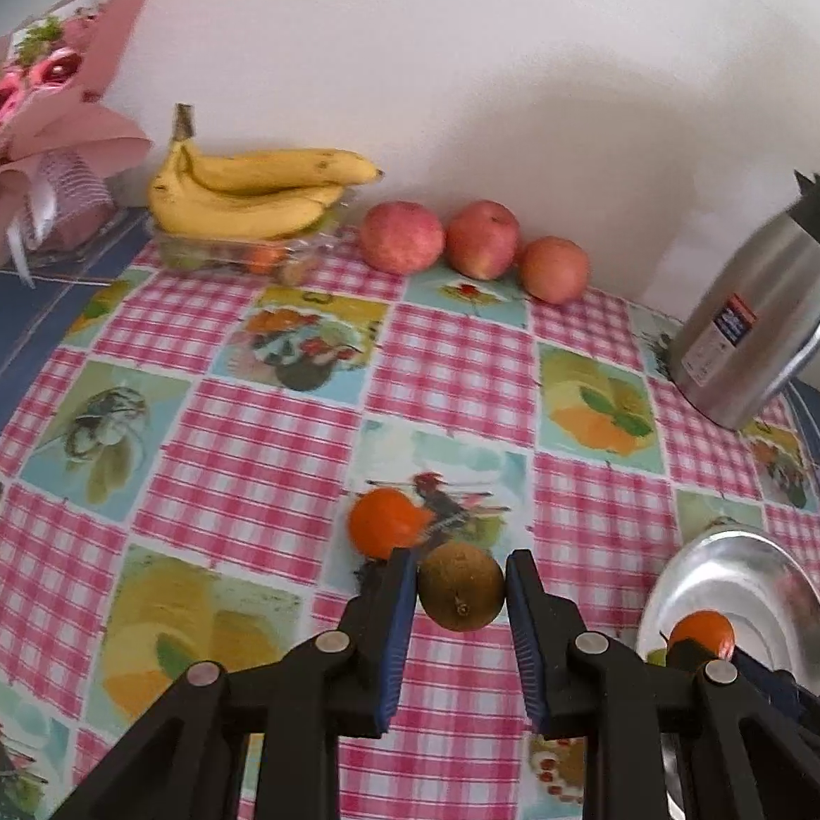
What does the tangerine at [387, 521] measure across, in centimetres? 3.7 cm
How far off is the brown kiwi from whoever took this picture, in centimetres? 11.4 cm
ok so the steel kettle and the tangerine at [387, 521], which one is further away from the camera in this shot The steel kettle
